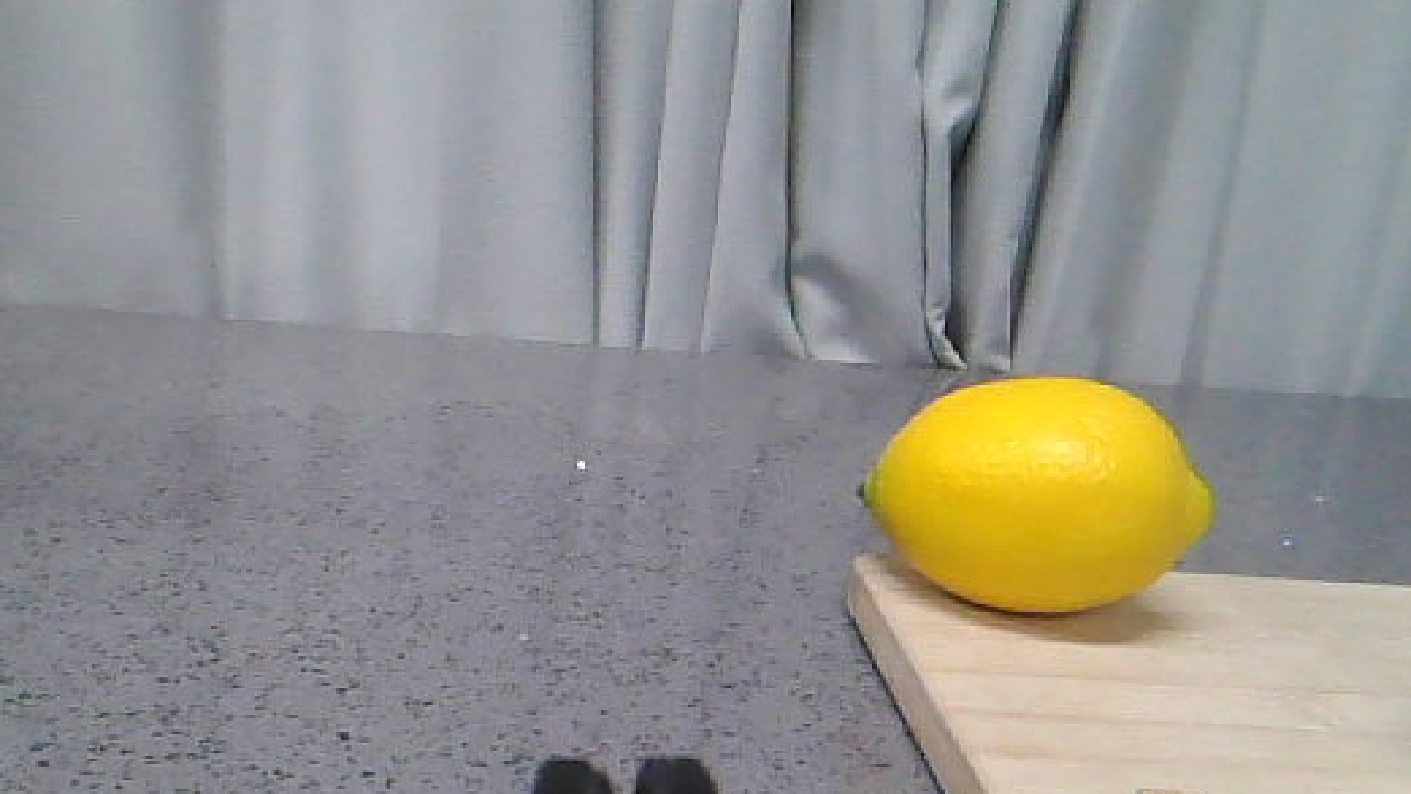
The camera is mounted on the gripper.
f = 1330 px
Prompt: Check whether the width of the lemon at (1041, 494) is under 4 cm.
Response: No.

